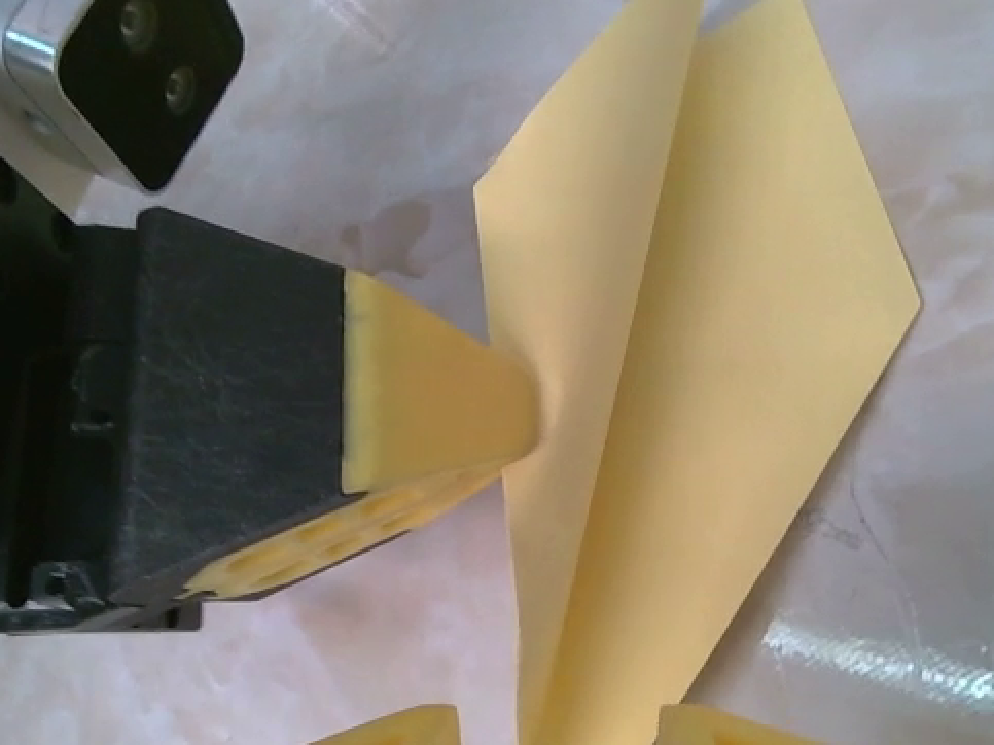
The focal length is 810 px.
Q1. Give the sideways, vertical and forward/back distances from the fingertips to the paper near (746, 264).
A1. Right by 4.2 cm / up by 2.8 cm / forward by 11.2 cm

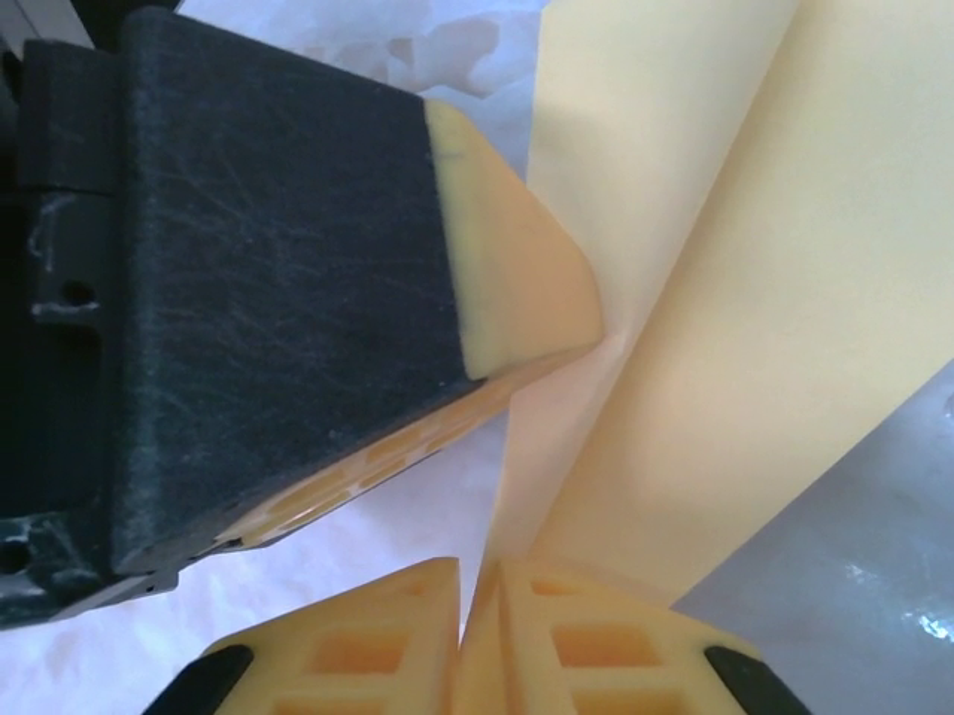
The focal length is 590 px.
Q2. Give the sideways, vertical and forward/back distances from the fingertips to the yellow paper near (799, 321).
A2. Right by 6.3 cm / up by 3.0 cm / forward by 3.8 cm

